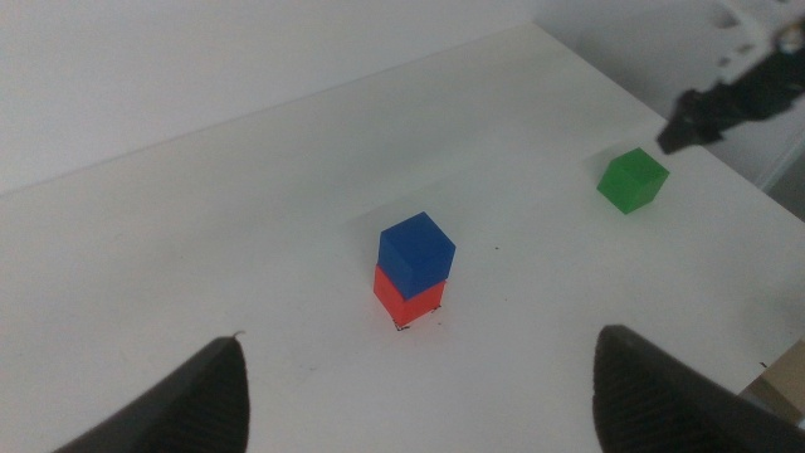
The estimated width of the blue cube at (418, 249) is 7 cm.
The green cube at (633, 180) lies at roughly 66 cm from the camera.
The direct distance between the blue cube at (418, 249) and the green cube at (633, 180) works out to 31 cm.
